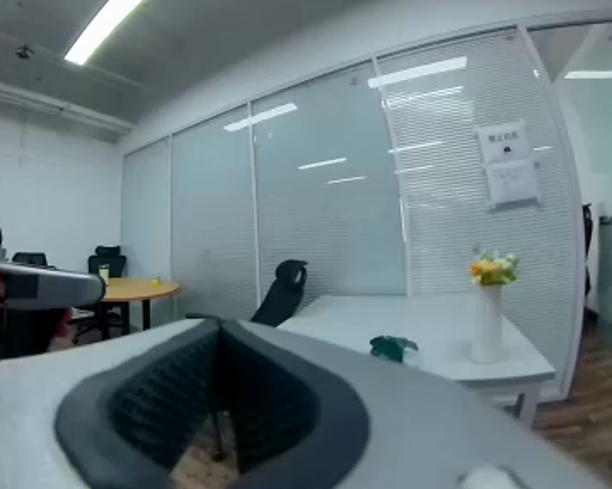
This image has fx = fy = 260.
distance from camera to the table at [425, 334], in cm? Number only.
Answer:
106.7
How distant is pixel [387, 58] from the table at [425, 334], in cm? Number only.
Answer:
179.3
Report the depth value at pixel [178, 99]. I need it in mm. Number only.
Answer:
2391
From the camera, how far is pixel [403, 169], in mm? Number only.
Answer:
1691
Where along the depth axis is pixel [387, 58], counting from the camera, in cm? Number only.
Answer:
164.8
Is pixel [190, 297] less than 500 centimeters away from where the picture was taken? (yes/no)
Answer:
Yes
